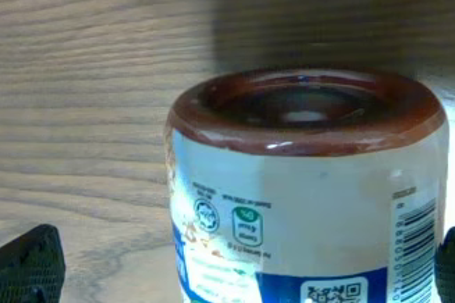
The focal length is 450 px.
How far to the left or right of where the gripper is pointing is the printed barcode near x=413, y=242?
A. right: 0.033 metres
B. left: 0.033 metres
A
